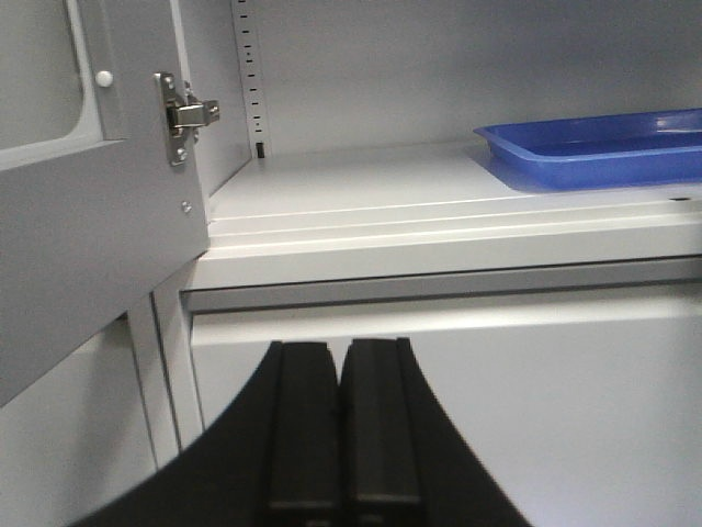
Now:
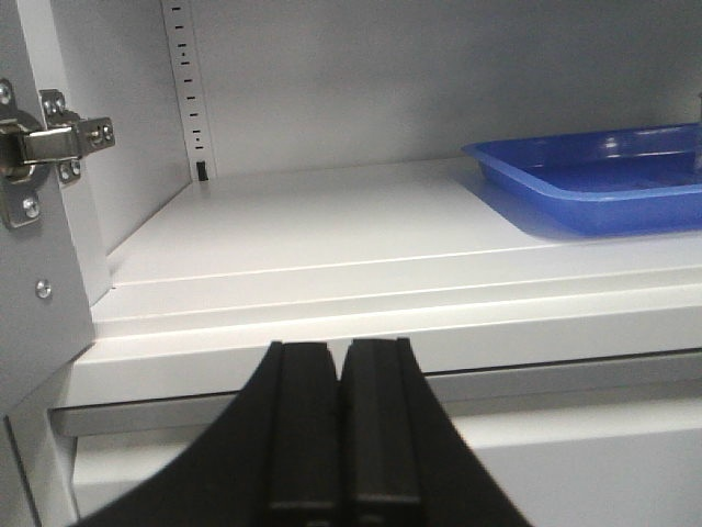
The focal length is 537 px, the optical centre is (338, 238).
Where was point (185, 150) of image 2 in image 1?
[247, 134]
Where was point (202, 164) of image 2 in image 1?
[260, 144]
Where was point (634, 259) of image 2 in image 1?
[584, 203]
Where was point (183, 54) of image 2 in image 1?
[247, 53]
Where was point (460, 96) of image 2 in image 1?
[477, 88]
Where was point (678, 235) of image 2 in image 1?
[624, 189]
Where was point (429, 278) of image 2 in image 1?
[436, 214]
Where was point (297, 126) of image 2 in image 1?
[339, 114]
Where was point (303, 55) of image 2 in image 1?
[345, 54]
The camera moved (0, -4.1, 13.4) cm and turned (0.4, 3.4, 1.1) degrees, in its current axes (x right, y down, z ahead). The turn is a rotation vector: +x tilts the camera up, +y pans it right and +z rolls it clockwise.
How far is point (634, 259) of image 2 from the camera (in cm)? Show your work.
Match in image 1: (584, 203)
Lens distortion: small
Corrected for the turn = (584, 203) rotated by (-0.4, -3.4, -1.1) degrees = (546, 203)
Shift in x = 546 - 634 = -88 px
Pixels from centre = 546 - 338 = 208 px
Depth = (focal length * move right - pixels from centre * move ahead) / shift = (537 * 0 - 208 * 13.4) / (-88) = (0 - 2787.2) / (-88) = -2787.2 / (-88) = 31.7 cm
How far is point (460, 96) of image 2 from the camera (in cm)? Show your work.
Match in image 1: (477, 88)
Lens distortion: small
Corrected for the turn = (477, 88) rotated by (-0.4, -3.4, -1.1) degrees = (440, 92)
Shift in x = 440 - 460 = -20 px
Pixels from centre = 440 - 338 = 102 px
Depth = (focal length * move right - pixels from centre * move ahead) / shift = (537 * 0 - 102 * 13.4) / (-20) = (0 - 1366.8) / (-20) = -1366.8 / (-20) = 68.3 cm
